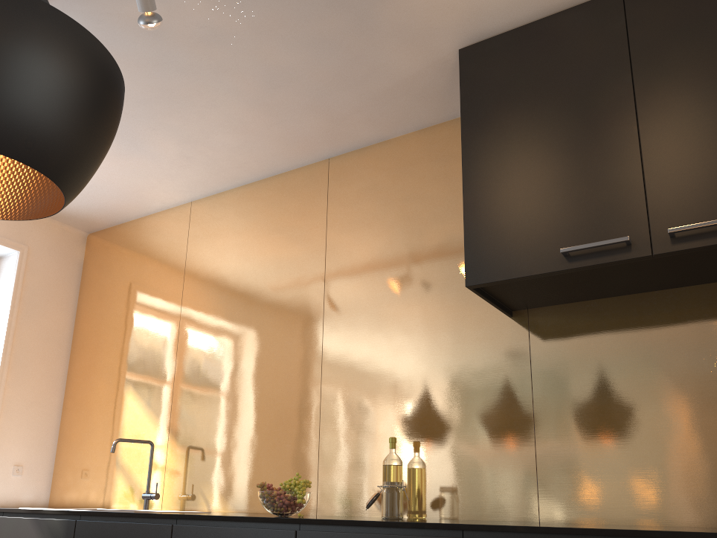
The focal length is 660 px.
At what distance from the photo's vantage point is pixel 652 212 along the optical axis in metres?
2.18

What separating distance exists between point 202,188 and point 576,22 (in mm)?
2381

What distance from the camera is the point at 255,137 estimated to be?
3519 mm

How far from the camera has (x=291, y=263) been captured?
362 cm

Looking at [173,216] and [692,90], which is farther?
[173,216]

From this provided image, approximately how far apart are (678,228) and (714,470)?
2.88ft

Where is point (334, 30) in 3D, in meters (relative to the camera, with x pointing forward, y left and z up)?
(2.75, 0.10, 0.97)

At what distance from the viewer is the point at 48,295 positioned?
4.43 metres

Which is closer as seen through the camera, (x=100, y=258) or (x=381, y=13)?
(x=381, y=13)

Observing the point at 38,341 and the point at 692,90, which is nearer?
the point at 692,90

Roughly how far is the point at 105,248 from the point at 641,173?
361cm

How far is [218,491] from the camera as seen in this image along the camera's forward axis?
11.2 ft

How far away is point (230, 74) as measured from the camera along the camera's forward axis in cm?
303

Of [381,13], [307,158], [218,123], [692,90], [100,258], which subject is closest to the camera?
[692,90]

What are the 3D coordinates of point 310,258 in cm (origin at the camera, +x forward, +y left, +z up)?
(356, 26, 5)

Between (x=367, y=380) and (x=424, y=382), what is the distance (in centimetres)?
31

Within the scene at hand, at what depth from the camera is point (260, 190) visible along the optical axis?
394 centimetres

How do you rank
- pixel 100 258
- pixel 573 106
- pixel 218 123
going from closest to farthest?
pixel 573 106
pixel 218 123
pixel 100 258

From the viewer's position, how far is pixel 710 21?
7.48 feet

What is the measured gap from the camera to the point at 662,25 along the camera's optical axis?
7.77 feet

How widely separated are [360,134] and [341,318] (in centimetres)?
97

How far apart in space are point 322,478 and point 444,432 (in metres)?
0.67

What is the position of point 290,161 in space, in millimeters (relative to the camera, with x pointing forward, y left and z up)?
(3747, 383, 603)
